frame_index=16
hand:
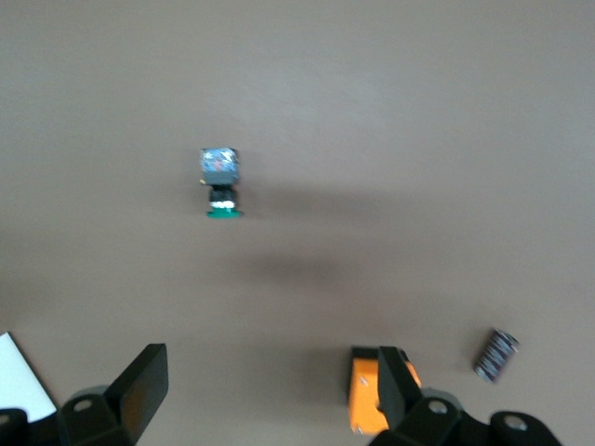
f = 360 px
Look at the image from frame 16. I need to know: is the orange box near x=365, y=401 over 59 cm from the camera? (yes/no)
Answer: no
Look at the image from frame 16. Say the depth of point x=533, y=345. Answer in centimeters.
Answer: I'd say 47.0 cm.
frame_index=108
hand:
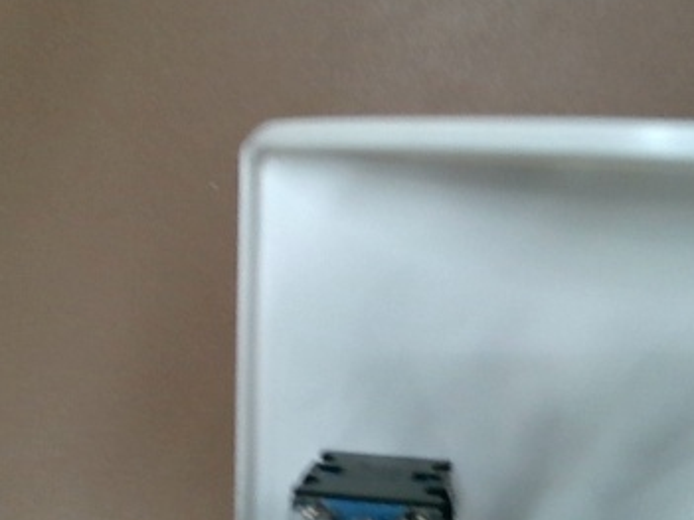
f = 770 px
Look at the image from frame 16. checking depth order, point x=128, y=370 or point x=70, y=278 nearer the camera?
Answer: Point x=128, y=370 is the nearer one.
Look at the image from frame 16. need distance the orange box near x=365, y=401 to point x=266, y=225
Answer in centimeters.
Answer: Close to 24.1 cm.
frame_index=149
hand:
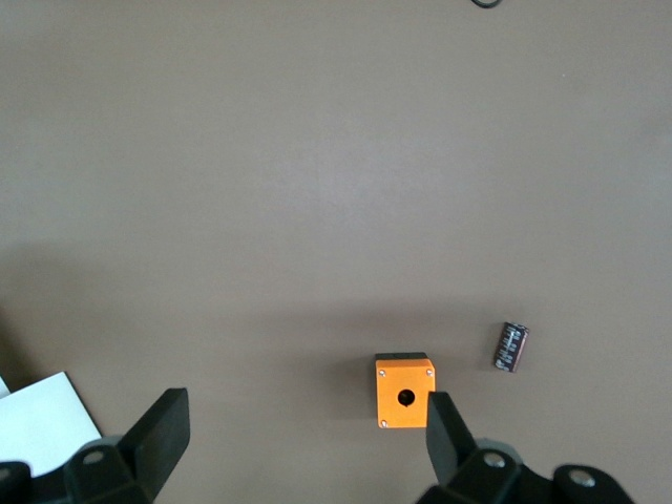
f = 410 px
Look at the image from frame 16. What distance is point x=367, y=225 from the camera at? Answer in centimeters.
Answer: Point x=367, y=225 sits about 43.8 cm away.
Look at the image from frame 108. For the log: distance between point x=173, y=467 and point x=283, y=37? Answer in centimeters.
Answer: Roughly 15.4 cm.
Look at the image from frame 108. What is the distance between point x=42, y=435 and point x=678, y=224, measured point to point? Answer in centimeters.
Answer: Estimated: 22.9 cm.
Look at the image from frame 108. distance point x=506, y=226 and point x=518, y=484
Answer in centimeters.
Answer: About 7.2 cm apart.
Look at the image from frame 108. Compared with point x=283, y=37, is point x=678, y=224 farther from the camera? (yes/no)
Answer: no
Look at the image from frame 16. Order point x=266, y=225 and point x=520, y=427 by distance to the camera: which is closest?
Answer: Closer: point x=520, y=427
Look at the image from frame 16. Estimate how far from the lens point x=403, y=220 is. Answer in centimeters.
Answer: It's roughly 43.6 cm from the lens.
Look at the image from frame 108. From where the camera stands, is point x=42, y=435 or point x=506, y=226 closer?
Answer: point x=506, y=226
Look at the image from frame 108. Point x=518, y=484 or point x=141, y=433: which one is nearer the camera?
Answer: Point x=518, y=484 is nearer the lens.
